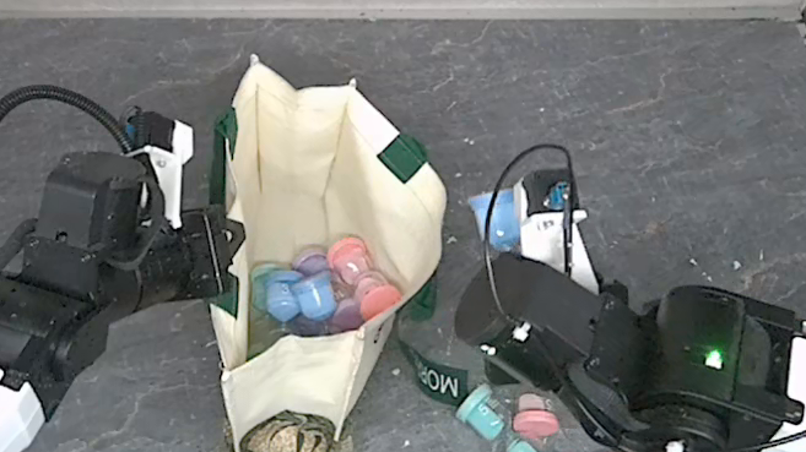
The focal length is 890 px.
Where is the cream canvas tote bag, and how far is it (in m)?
(313, 163), 0.962 m
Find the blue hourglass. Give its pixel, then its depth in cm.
(317, 295), 86.4 cm
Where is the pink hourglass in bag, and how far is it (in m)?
(351, 260), 0.915 m
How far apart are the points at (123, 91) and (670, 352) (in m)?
0.84
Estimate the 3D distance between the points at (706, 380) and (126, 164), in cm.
37.4
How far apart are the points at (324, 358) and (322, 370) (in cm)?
1.9
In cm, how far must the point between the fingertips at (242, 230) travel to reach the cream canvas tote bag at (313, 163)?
19.7
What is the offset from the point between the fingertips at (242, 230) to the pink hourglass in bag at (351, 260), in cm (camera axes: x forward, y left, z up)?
13.7, -9.5, -5.1
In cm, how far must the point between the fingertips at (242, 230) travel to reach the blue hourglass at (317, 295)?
13.0
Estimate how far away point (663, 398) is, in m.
0.46
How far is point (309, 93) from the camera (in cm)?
86.2
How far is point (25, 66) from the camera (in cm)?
117.8
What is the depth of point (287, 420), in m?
0.82
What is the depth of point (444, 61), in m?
1.18
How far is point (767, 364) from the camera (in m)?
0.46
